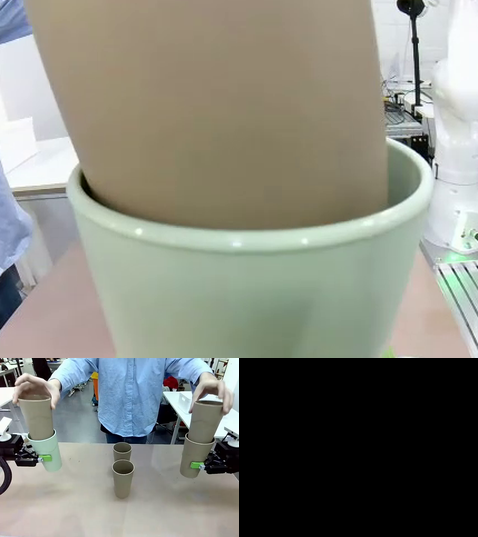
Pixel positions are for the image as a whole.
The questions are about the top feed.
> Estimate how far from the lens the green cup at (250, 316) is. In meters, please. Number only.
0.064
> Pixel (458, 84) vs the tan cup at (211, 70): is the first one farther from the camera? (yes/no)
yes
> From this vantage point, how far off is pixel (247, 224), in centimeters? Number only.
6.6
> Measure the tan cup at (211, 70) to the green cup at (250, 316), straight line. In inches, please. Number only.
1.5
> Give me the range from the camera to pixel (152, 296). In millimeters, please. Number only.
66
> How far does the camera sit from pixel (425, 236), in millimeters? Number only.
855
